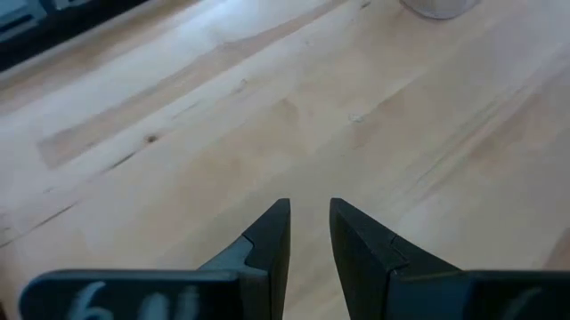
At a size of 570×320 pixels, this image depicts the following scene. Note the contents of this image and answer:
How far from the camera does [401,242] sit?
0.233 ft

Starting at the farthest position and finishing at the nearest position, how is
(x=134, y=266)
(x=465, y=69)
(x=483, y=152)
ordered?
(x=465, y=69), (x=483, y=152), (x=134, y=266)

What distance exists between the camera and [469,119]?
0.21 m

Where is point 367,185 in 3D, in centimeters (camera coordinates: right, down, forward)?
(5.2, 1.5, 18.8)

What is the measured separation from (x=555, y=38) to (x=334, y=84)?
18.8cm

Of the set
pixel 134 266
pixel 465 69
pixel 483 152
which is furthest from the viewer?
pixel 465 69

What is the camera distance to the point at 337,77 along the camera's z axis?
215 millimetres

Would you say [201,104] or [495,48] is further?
[495,48]

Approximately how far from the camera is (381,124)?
20.3 centimetres

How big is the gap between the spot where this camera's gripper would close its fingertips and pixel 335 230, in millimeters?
16

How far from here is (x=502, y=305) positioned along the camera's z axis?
0.04 meters

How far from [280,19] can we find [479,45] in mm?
161

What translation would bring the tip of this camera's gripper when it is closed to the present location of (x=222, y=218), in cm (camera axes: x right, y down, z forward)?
(-5.0, 1.5, 6.9)

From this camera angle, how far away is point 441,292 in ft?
0.14

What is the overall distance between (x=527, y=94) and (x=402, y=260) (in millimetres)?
229

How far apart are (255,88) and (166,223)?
0.361 ft

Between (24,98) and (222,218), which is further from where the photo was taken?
(24,98)

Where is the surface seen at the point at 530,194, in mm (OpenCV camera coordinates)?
(160, 21, 188)

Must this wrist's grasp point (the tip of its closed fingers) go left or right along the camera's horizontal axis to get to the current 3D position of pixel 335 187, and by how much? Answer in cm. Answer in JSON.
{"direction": "right", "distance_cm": 2.1}

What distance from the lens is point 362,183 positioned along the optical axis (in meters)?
0.19

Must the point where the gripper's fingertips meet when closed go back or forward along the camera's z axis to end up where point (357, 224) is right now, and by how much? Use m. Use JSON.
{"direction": "back", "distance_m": 0.027}

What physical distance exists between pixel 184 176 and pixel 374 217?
0.12 metres

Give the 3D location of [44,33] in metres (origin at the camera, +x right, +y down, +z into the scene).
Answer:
(-0.178, -0.095, 0.210)

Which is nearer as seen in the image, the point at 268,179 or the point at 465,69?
the point at 268,179

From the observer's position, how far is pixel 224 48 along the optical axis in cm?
22.2

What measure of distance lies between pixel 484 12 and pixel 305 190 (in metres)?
0.22

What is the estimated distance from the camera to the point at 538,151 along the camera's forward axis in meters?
0.20
